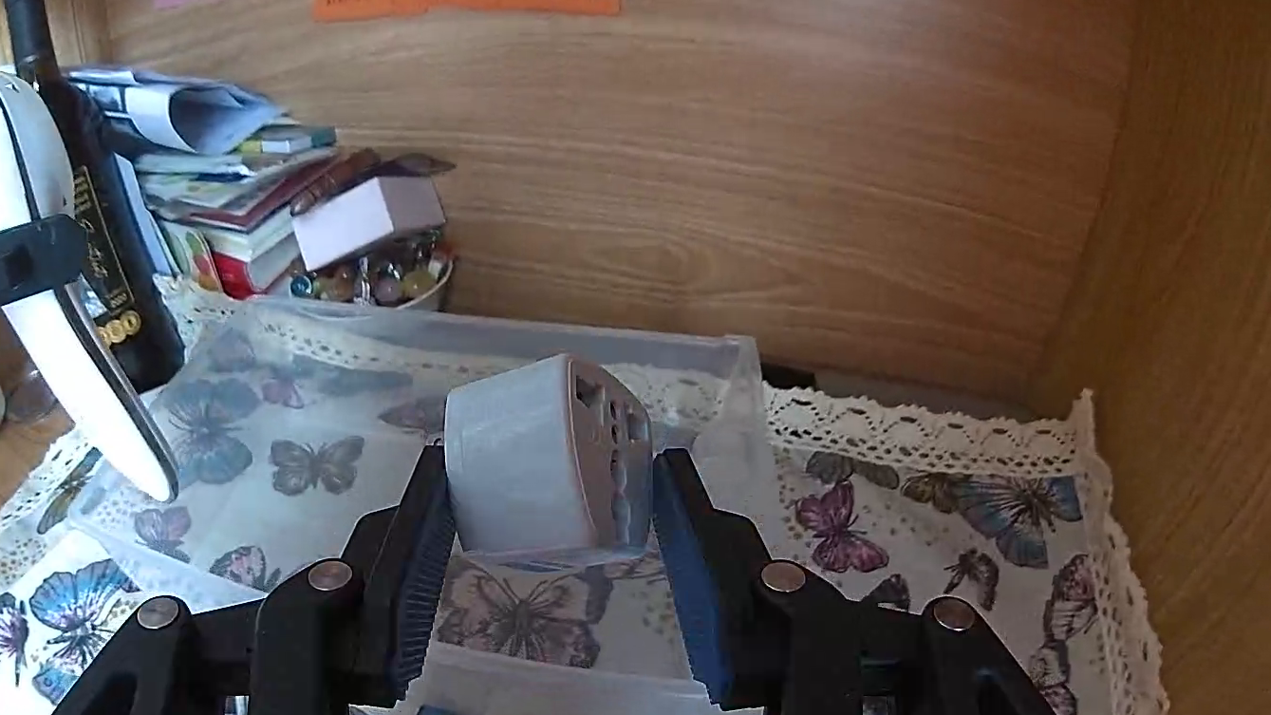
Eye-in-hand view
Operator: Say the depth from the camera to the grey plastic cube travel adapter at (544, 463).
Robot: Close to 9.9 cm.
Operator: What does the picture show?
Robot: A black gripper holds a small whitish plastic block with slots over a clear plastic bin on a butterfly-print cloth, with books, a dark bottle and other items against a wooden back panel.
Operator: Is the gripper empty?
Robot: No, it's holding something.
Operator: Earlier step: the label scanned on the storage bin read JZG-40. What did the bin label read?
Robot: JZG-40
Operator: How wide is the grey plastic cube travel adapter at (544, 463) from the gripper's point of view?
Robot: Somewhere near 4.0 cm.
